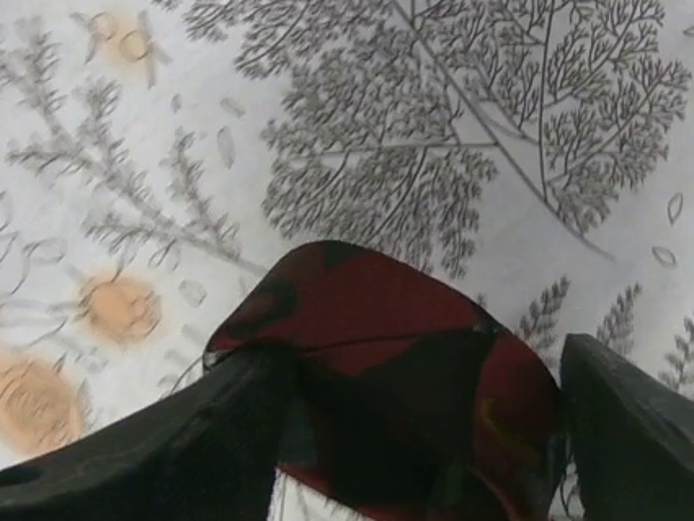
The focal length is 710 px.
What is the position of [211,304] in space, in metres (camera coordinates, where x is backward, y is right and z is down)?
(-0.188, -0.034, 0.011)

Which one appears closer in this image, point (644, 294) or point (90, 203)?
point (644, 294)

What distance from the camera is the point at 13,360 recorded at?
0.202 meters

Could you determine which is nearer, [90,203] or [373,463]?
[373,463]

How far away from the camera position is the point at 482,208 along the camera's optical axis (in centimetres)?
17.1

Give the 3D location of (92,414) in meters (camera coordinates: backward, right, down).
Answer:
(-0.200, -0.068, 0.042)

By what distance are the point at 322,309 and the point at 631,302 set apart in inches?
3.06

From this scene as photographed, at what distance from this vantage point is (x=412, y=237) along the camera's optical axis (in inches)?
6.92

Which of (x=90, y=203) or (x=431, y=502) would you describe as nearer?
(x=431, y=502)

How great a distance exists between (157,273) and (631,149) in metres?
0.123

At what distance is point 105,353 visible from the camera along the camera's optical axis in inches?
7.73

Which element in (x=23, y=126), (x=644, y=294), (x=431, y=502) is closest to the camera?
(x=431, y=502)

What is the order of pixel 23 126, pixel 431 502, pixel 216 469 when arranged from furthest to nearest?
pixel 23 126, pixel 431 502, pixel 216 469

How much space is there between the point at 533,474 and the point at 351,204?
0.253ft

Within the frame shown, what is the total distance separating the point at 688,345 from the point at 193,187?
13.0 centimetres

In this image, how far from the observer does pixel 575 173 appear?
0.543ft

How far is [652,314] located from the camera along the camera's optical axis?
0.550ft

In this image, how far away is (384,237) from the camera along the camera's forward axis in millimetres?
177

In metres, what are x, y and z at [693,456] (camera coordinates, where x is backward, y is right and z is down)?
(-0.079, 0.041, 0.023)

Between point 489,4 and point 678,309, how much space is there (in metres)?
0.087

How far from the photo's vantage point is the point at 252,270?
0.185 metres

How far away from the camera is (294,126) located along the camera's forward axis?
0.579ft

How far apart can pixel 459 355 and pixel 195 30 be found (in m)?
0.102
